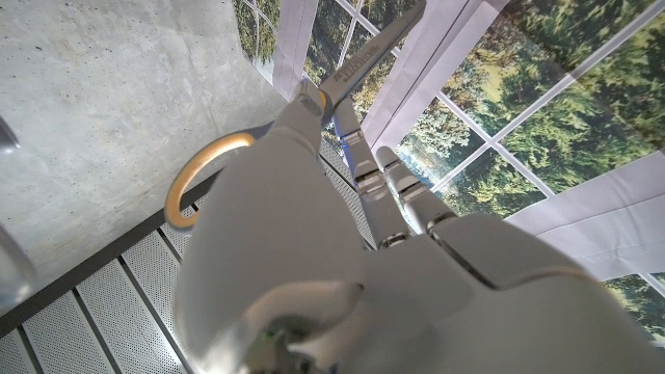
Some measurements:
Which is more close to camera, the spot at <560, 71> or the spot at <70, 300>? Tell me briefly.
The spot at <560, 71>.
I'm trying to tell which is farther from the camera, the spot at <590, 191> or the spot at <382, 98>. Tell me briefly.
The more distant is the spot at <382, 98>.
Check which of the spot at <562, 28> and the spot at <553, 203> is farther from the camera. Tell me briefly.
The spot at <553, 203> is further.
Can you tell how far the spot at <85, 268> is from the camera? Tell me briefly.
Estimated at 114 centimetres.
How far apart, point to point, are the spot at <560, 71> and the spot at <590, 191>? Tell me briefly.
approx 16 centimetres
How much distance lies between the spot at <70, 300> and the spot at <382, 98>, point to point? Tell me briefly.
I'd say 158 centimetres.
